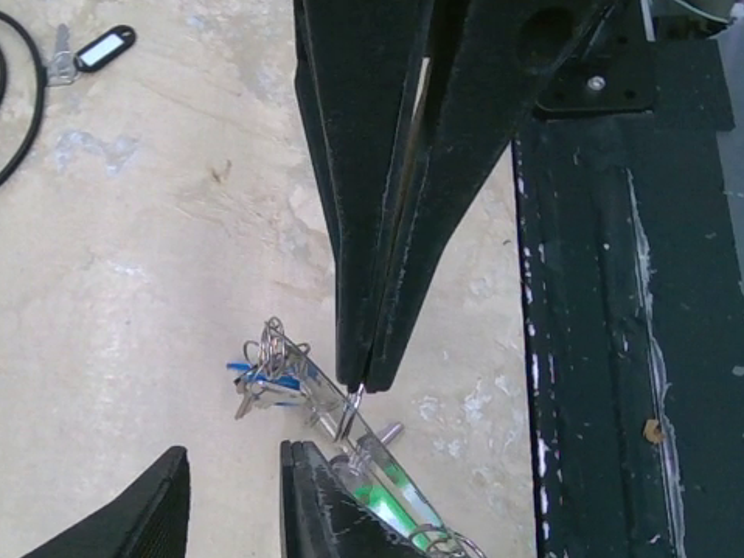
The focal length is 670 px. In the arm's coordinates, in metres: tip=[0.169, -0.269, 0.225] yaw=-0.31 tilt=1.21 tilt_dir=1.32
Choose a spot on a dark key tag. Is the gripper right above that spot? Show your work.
Dark key tag: at (115, 42)
Going straight down, the gripper lands at: (321, 534)
Gap right in the image: about -0.134 m
Gap up in the image: about 0.327 m
Image right, in the arm's axes = (cos(yaw), sin(yaw)) = (cos(-0.31), sin(-0.31)) = (0.952, -0.305)
Image up, in the arm's axes = (-sin(yaw), cos(yaw)) = (0.305, 0.952)
Move = gap right * image right + gap up * image up = -0.134 * (0.952, -0.305) + 0.327 * (0.305, 0.952) = (-0.028, 0.352) m
New position = tip + move = (0.169, -0.269) + (-0.028, 0.352) = (0.141, 0.083) m
Length of the move = sqrt((-0.028)^2 + 0.352^2) = 0.353 m
Lined up (within 0.02 m)? 0.353 >= 0.02, so no
